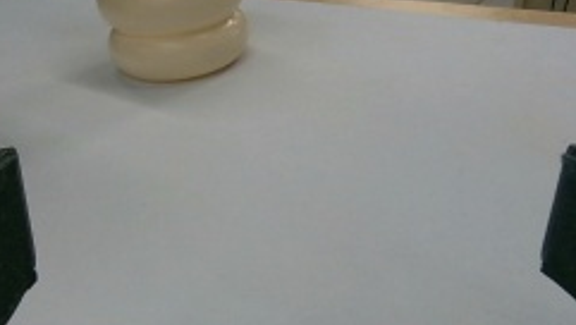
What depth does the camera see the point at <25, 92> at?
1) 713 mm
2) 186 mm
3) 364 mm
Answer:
3
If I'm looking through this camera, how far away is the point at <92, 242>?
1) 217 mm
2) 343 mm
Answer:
1
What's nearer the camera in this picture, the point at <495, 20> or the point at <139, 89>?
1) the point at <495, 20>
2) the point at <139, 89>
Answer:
2
